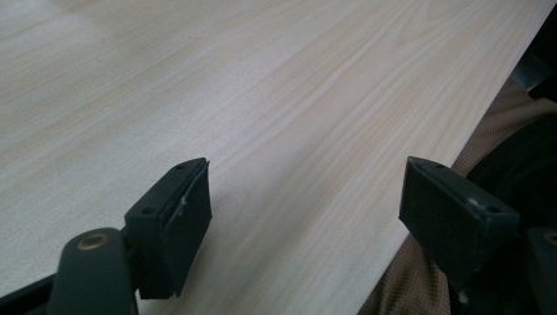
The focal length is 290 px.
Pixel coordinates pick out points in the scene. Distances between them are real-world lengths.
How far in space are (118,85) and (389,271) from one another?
201 mm

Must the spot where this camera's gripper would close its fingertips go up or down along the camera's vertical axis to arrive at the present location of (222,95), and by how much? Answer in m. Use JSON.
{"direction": "up", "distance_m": 0.037}

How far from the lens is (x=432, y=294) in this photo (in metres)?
0.199

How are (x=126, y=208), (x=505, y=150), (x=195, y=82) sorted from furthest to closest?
(x=505, y=150)
(x=195, y=82)
(x=126, y=208)

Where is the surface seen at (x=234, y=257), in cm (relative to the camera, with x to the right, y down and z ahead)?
(-1.8, 4.1, 11.6)

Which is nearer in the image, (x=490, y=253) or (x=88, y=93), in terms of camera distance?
(x=490, y=253)

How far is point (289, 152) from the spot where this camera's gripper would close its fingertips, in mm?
28

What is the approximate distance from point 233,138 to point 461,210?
3.74 inches

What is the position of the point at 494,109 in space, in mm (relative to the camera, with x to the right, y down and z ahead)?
(204, -44, 264)

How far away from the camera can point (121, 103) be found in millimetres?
126

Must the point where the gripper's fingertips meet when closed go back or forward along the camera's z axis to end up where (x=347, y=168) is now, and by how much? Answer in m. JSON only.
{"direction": "forward", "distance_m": 0.032}

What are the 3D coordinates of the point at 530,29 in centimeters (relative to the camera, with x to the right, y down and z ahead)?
(21.0, -10.6, 23.5)

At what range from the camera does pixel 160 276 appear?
0.219 feet

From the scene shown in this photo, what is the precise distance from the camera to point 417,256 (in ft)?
0.688

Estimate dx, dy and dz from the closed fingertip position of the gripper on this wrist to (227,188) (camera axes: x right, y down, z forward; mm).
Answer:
(-32, 7, 13)

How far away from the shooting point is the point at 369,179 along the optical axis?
14.6 cm

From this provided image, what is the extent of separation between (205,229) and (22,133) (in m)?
0.085

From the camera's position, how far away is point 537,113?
27.6cm

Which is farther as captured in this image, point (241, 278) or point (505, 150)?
point (505, 150)

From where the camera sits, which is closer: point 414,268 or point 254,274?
point 254,274

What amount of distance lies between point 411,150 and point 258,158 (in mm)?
88

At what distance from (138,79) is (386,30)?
0.511 ft

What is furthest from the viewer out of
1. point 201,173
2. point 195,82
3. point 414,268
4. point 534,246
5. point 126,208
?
point 414,268

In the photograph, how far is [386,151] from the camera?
6.08 inches

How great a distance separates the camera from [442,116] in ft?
0.571

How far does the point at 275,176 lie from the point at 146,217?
7.6 centimetres

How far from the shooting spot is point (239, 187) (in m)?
0.127
